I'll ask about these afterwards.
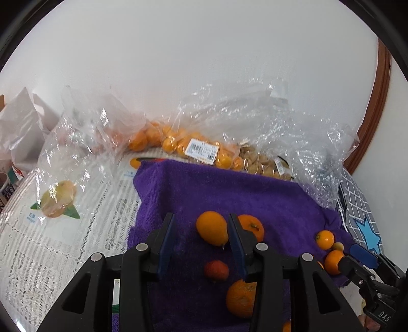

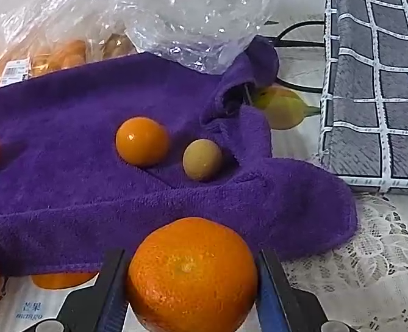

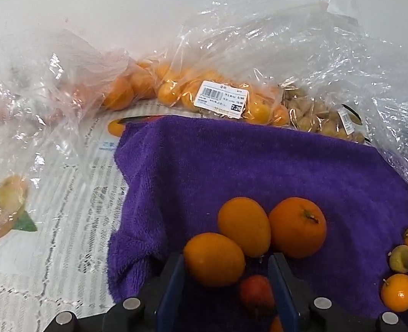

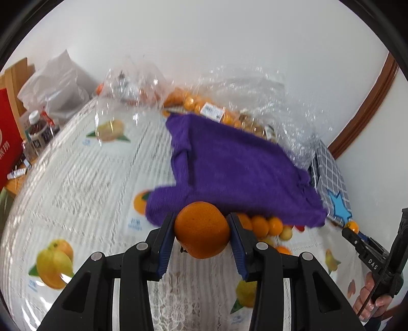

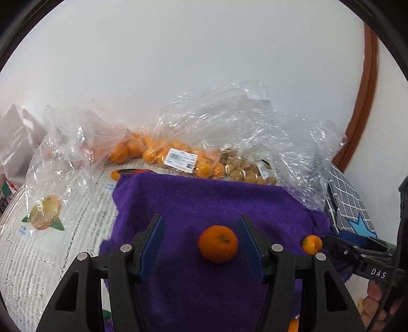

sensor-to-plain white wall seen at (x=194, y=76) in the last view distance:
29 centimetres
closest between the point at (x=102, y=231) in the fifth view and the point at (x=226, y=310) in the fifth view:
the point at (x=226, y=310) in the fifth view
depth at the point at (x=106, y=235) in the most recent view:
15 centimetres
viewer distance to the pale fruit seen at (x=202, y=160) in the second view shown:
22 centimetres
